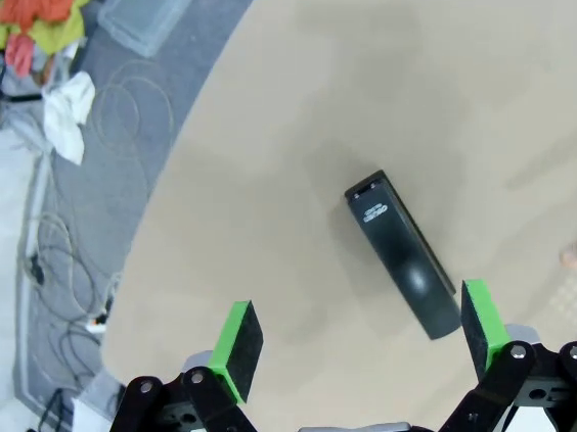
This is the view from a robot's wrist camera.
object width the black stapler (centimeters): 3
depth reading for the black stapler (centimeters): 23
